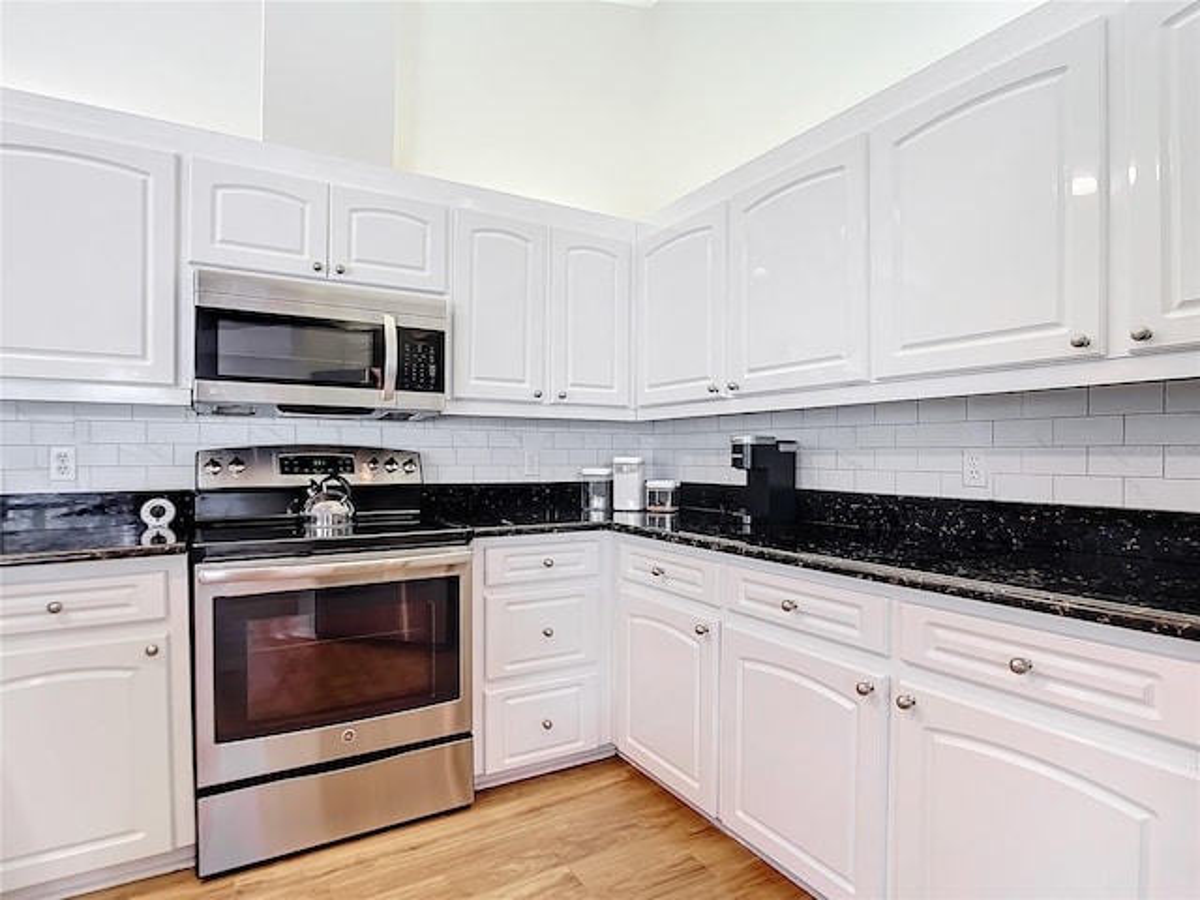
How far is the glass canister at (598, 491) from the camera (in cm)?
302.5
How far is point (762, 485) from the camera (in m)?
2.465
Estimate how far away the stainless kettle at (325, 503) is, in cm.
235.0
